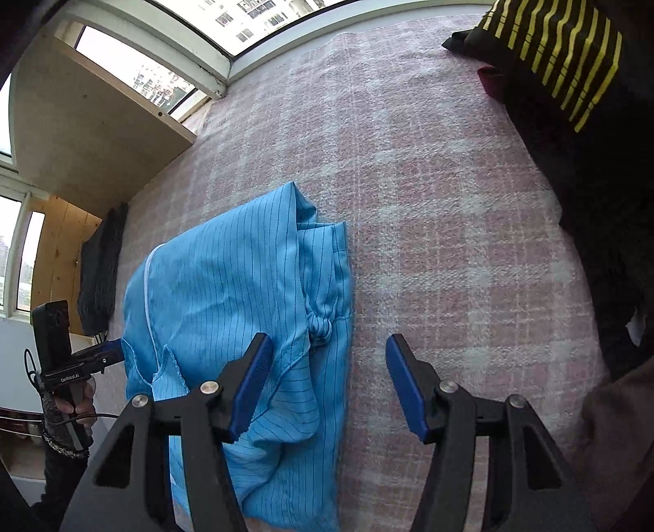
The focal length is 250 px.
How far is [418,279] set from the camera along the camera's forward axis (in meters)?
0.117

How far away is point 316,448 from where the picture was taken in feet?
0.367

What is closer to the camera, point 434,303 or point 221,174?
point 434,303

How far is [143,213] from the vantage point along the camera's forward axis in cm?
34.5

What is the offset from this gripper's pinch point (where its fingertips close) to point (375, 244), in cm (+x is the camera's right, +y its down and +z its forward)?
(2.5, -5.1, 0.3)

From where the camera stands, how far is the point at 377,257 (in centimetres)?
13.0

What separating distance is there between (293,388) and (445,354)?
7.3cm

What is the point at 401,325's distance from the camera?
117 millimetres

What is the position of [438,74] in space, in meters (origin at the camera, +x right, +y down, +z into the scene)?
(0.082, -0.144, 0.127)

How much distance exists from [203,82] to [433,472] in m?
0.448

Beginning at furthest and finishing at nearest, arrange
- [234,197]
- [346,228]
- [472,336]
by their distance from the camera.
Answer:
[234,197] → [346,228] → [472,336]

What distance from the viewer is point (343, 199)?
0.147 m

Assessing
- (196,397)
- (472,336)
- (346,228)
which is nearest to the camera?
(196,397)

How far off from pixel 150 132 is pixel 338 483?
44.2cm

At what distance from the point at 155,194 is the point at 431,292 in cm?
41.9

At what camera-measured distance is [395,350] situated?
0.098 meters

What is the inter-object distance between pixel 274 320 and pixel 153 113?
0.331 meters

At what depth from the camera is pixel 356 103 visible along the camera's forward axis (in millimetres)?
157

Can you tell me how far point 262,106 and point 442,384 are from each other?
28.2 cm

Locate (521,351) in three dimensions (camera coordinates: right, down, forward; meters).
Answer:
(0.088, 0.036, 0.084)

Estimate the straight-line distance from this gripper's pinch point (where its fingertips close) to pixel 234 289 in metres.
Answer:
0.058

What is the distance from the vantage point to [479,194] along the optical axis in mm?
107

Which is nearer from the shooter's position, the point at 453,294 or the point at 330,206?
the point at 453,294

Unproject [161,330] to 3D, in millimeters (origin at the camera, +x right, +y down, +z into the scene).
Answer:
(-127, 45, 158)

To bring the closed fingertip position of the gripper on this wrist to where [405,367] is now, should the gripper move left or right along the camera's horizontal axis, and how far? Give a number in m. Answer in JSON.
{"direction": "right", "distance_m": 0.029}

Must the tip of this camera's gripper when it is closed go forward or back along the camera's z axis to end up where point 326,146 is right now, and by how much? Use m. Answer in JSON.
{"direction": "forward", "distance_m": 0.032}

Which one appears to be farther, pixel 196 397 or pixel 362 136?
pixel 362 136
